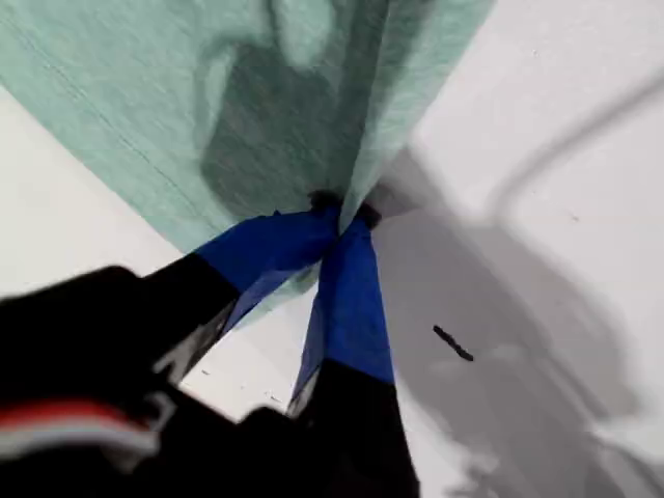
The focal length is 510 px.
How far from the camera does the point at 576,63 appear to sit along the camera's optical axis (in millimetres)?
103

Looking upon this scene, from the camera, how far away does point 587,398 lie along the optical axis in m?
0.151

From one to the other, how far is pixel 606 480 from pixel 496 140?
12.3cm

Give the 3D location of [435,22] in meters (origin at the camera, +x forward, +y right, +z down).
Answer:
(0.101, 0.021, -0.045)

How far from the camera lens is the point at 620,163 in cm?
11.0

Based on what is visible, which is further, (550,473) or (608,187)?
(550,473)

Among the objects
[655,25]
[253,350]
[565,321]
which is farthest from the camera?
[253,350]

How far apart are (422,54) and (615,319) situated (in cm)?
8.5

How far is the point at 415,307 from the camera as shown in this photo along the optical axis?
158 millimetres

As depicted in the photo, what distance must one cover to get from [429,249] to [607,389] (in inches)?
2.56

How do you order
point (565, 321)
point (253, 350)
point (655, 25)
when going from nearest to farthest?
1. point (655, 25)
2. point (565, 321)
3. point (253, 350)

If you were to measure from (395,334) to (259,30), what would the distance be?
10.1 cm

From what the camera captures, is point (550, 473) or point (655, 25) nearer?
point (655, 25)

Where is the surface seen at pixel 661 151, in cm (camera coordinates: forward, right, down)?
(10.6, 6.9, -2.0)

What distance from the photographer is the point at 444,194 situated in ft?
0.432

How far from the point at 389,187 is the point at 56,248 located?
16.2cm

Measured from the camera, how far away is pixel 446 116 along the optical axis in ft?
0.393

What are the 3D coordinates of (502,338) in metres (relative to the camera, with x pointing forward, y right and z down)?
(0.151, 0.051, 0.026)

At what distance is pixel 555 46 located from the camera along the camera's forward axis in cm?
10.2

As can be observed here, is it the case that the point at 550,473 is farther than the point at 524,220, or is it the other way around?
the point at 550,473

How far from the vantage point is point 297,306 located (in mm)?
180

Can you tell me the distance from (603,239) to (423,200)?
0.043m

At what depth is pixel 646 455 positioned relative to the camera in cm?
15.4
